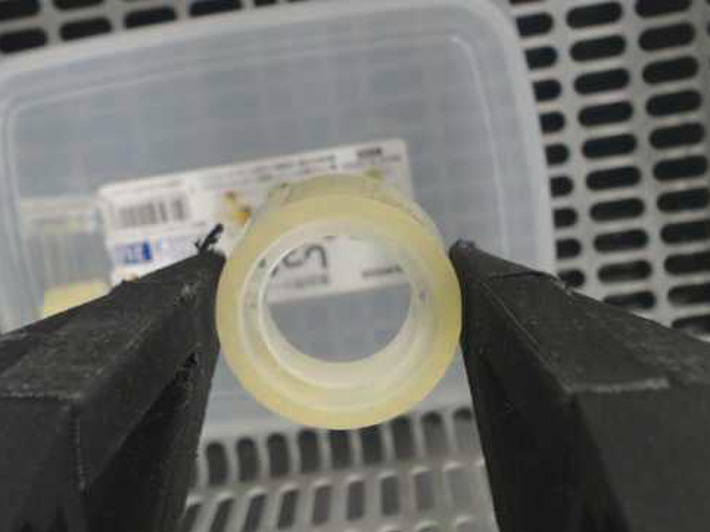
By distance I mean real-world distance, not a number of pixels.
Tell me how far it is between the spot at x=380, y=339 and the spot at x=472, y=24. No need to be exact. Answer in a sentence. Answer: My estimate is 12 centimetres.
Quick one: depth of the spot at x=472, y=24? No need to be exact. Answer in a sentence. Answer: Its depth is about 33 centimetres.
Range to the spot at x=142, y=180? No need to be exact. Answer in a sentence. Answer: I'd estimate 35 centimetres.
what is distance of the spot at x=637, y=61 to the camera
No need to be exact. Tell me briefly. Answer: Around 40 centimetres.
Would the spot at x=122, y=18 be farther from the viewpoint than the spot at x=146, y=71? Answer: Yes.
